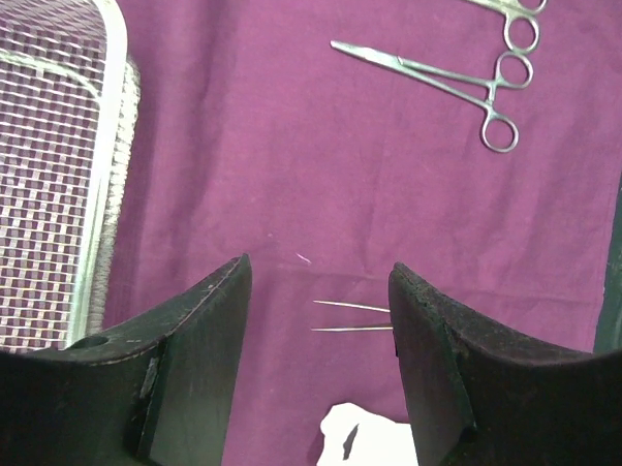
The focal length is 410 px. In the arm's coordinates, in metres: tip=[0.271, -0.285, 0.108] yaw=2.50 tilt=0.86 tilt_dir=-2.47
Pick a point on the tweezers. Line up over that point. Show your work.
Tweezers: at (332, 303)
Going straight down, the gripper lands at: (276, 245)
Offset right in the picture ≈ 0.034 m
Offset up in the picture ≈ -0.036 m
Picture right, in the arm's axes = (cos(yaw), sin(yaw)) = (cos(2.50), sin(2.50)) = (-0.801, 0.598)
Picture up, in the arm's axes = (-sin(yaw), cos(yaw)) = (-0.598, -0.801)
Move = offset right · picture right + offset up · picture up = 0.034 · (-0.801, 0.598) + (-0.036) · (-0.598, -0.801) = (-0.006, 0.049) m
Goal = tip + move = (0.271, -0.285) + (-0.006, 0.049) = (0.265, -0.236) m
Length of the move = √((-0.006)² + 0.049²) = 0.049 m
Lined up to begin with (within 0.02 m)? 0.049 ≥ 0.02, so no
